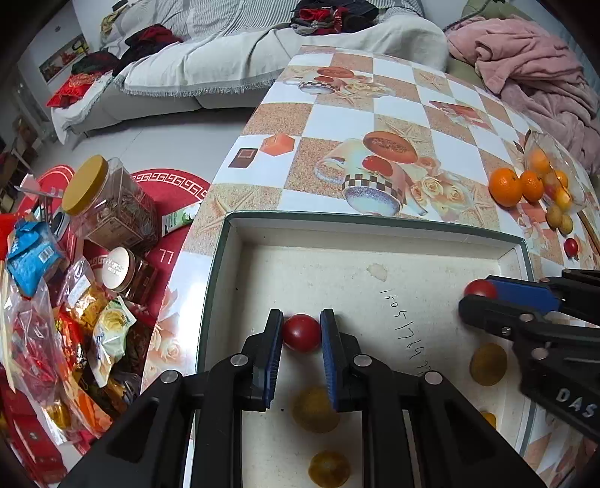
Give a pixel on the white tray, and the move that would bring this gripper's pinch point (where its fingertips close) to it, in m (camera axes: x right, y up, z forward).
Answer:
(374,227), offset (0.040, 0.051, -0.007)

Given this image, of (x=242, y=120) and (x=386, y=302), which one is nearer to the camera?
(x=386, y=302)

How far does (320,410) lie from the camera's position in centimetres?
9.1

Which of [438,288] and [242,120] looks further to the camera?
[242,120]

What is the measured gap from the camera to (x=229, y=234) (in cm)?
12.4

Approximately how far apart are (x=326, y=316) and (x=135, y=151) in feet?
5.004

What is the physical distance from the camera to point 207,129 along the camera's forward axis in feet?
3.340

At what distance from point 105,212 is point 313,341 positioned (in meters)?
0.346

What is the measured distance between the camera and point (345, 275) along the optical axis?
0.139 meters

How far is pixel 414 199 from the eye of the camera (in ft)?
0.541

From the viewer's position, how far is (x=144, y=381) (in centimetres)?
11.8

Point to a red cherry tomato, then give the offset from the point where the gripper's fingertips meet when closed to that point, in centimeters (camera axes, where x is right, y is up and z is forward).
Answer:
[300,333], offset (0.0, -0.3, -2.1)

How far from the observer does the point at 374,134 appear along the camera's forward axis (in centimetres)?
19.3

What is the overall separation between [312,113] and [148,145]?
1.342m

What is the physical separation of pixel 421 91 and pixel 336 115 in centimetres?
16.4

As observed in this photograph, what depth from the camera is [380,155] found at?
0.182 meters

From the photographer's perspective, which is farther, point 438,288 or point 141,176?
point 141,176

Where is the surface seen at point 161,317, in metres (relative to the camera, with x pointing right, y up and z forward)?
(-0.098, -0.042, 0.136)

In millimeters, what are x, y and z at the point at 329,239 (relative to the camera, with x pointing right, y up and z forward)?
(16, 10, 138)
